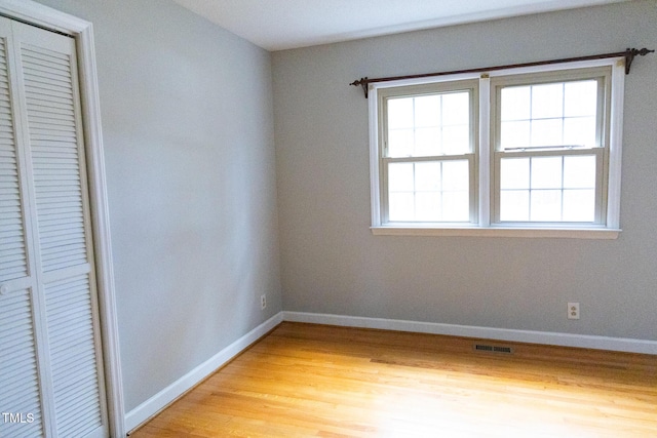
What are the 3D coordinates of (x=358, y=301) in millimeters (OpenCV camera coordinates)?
(270, 732, 3633)

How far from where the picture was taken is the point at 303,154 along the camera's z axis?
3.66 meters

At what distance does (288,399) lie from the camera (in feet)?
8.16

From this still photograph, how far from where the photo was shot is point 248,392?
102 inches

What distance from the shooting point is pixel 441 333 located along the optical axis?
340 cm

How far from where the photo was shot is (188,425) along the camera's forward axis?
2.26 meters

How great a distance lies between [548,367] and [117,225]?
285cm

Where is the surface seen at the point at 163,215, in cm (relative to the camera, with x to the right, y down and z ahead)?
(-99, -2, 246)

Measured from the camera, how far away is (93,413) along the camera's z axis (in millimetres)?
2064

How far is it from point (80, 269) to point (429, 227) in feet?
8.04

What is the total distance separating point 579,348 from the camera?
3.04 metres

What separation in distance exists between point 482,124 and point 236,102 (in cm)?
191

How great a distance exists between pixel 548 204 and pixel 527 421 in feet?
5.28

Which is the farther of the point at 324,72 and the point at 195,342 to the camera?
the point at 324,72

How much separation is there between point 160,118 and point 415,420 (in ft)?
7.43

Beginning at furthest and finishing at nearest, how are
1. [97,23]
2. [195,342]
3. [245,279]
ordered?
1. [245,279]
2. [195,342]
3. [97,23]

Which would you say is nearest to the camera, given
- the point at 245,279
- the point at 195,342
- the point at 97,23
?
the point at 97,23

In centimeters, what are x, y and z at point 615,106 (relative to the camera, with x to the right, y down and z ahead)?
(198, -78, 282)

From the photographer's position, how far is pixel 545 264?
122 inches

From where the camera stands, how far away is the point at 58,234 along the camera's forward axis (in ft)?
6.20

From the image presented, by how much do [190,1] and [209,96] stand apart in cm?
60

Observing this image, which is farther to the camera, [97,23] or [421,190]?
[421,190]

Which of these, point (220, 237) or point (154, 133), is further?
point (220, 237)
